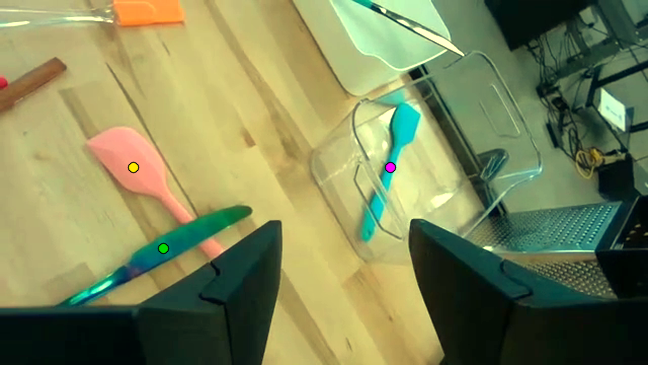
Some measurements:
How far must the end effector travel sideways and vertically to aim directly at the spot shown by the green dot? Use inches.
Approximately 5.6 inches to the left and 3.6 inches down.

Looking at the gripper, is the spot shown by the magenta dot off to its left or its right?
Pretty sure it's right.

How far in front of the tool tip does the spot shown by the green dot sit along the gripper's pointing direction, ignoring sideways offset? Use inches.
5.4 inches in the pointing direction.

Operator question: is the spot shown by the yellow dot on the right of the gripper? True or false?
False

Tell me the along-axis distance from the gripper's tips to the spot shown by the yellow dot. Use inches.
Roughly 6.6 inches.

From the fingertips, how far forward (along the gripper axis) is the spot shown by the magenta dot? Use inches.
Close to 11.7 inches.

